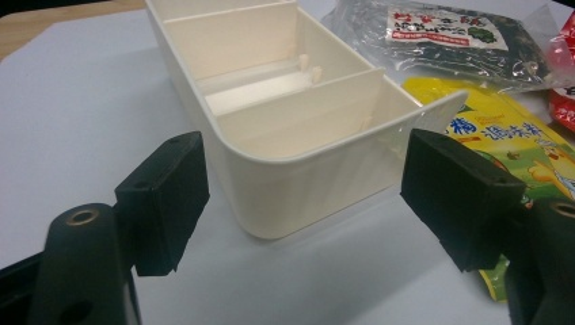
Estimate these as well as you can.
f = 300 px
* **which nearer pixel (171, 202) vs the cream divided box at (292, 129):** pixel (171, 202)
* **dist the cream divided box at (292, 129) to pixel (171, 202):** 13.8 cm
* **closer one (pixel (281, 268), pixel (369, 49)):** pixel (281, 268)
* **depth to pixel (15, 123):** 23.8 cm
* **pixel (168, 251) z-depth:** 7.6 cm
